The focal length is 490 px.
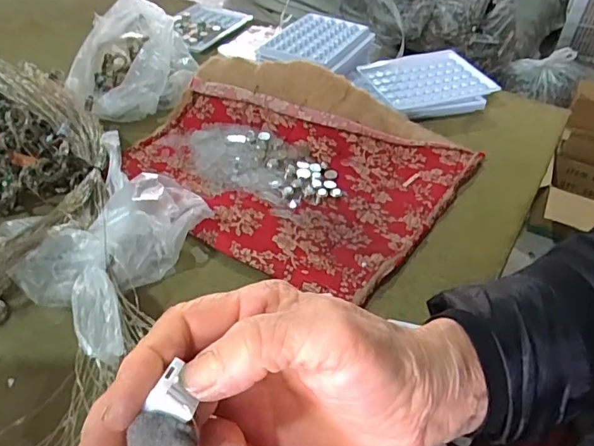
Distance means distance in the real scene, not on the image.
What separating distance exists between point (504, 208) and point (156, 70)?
339mm

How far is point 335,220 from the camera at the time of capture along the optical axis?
1.299 ft

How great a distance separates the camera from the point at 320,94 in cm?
45.3

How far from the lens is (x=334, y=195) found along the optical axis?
413 mm

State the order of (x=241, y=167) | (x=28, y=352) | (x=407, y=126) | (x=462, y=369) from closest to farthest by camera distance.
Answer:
1. (x=462, y=369)
2. (x=28, y=352)
3. (x=241, y=167)
4. (x=407, y=126)

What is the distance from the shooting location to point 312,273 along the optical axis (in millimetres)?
349

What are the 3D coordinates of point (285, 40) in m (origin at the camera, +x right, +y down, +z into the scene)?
(-0.013, -0.209, 0.555)

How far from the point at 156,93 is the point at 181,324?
33.5 cm

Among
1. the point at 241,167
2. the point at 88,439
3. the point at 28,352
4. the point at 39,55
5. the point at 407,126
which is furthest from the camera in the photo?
the point at 39,55

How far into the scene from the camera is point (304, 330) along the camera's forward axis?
6.74 inches

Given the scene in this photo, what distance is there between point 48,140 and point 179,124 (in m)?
0.12

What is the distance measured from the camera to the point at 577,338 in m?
0.26

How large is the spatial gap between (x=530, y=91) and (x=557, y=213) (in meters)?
0.56

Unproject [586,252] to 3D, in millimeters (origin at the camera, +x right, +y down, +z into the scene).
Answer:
(169, 17, 291)

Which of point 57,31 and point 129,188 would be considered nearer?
point 129,188

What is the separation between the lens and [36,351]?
30.4cm

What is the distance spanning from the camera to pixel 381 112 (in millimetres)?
468

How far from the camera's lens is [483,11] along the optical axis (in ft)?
5.06

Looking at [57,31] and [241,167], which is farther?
[57,31]

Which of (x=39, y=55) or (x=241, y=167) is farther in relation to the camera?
(x=39, y=55)

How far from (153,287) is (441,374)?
0.705 feet

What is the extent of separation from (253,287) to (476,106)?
41.7 cm

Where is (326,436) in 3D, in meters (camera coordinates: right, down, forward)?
(0.012, 0.088, 0.204)
